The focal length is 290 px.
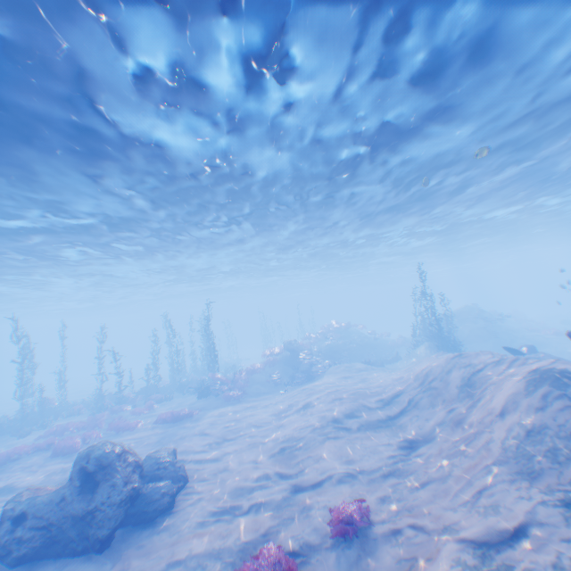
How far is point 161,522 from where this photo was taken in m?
8.67

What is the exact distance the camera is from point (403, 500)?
23.8 feet

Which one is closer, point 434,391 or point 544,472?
point 544,472

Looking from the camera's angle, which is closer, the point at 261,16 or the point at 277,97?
the point at 261,16

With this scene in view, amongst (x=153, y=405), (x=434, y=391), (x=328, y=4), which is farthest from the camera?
(x=153, y=405)

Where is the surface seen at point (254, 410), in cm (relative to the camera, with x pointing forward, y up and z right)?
(1795, -788, -194)

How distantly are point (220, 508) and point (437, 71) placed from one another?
15.3 metres

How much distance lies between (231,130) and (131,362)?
78563 mm

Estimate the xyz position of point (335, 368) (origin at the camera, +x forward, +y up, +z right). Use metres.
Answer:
(23.02, -6.65, 4.06)

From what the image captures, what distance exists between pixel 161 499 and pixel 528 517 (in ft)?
31.9

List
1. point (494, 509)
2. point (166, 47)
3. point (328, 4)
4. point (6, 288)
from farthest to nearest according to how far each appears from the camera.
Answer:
point (6, 288) > point (166, 47) > point (328, 4) > point (494, 509)

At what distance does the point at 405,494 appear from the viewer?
24.4 feet

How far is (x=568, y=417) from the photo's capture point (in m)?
6.46

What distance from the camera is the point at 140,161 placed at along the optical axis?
11.7m

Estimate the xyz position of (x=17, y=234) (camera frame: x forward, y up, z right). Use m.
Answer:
(17.03, 3.06, -15.99)

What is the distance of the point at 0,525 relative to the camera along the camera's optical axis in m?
8.04

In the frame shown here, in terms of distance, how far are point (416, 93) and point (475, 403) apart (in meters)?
10.7

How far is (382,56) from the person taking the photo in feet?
27.1

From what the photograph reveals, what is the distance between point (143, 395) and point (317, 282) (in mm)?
40629

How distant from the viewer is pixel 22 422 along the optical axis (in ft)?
70.6

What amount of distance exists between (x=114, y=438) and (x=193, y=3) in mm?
20305

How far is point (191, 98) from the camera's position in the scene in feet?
29.0

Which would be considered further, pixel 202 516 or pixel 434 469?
pixel 202 516
